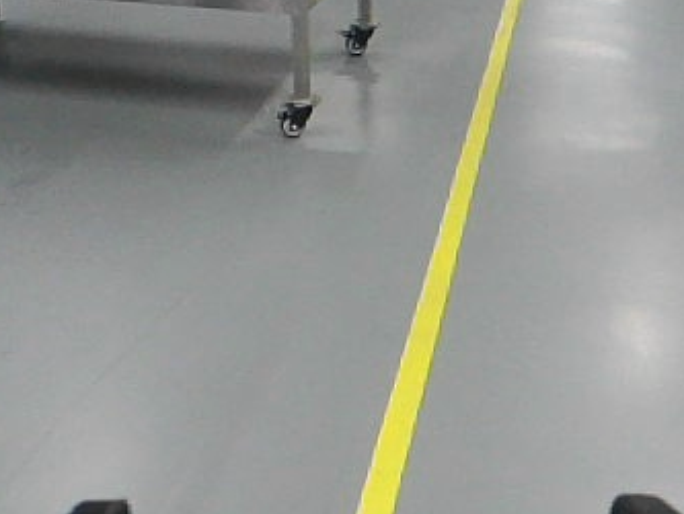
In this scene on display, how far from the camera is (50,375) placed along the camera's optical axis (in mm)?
1882

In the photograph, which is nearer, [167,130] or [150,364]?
[150,364]

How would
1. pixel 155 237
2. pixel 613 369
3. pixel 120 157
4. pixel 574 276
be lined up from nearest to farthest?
1. pixel 613 369
2. pixel 574 276
3. pixel 155 237
4. pixel 120 157

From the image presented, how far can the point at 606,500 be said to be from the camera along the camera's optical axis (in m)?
1.503

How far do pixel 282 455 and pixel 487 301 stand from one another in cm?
63.8

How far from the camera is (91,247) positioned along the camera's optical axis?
2.318m

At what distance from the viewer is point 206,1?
2.780m

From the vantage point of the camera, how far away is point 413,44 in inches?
141.88

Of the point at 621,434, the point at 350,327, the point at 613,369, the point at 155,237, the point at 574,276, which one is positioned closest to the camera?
the point at 621,434

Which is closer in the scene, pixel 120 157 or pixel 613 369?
pixel 613 369

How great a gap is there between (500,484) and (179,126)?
169.4 cm

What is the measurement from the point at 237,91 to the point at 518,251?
1.265 m

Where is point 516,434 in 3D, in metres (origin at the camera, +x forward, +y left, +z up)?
(1.717, -0.299, -0.305)

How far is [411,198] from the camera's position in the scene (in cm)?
253.4

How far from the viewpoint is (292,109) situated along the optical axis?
284.9 centimetres

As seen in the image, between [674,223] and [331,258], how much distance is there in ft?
2.727

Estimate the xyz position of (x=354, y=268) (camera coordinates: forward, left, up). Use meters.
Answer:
(2.227, -0.027, -0.025)

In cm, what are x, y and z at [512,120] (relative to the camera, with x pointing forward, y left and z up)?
(299.6, -50.0, 40.0)

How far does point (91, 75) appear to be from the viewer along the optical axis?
333.0 centimetres

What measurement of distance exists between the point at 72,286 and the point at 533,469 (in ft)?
3.495

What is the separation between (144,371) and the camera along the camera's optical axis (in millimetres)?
1892

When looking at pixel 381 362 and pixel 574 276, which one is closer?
pixel 381 362

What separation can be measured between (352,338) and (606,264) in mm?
640
